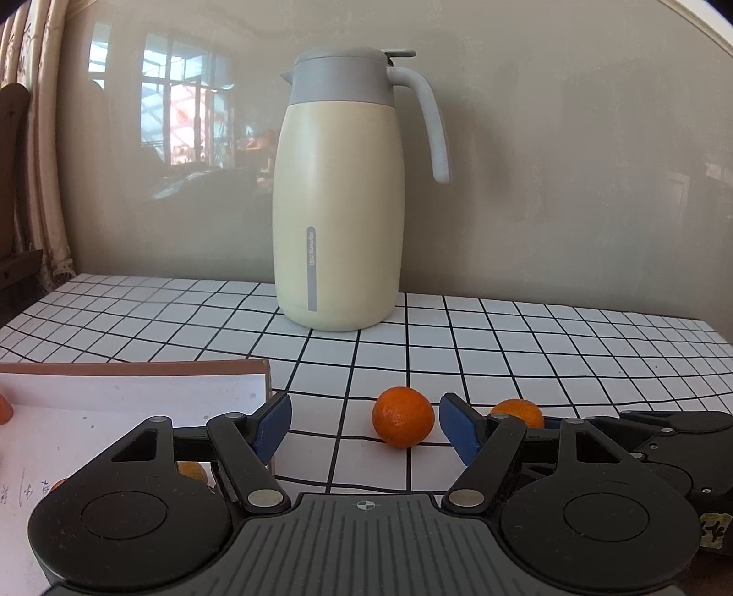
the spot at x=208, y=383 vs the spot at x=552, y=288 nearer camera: The spot at x=208, y=383.
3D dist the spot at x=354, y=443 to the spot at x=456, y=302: 25 cm.
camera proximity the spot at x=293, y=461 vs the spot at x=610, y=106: The spot at x=293, y=461.
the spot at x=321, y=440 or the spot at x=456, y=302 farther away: The spot at x=456, y=302.
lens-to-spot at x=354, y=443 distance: 22 cm.
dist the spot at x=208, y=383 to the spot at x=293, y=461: 8 cm.
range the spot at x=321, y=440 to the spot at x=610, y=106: 53 cm.
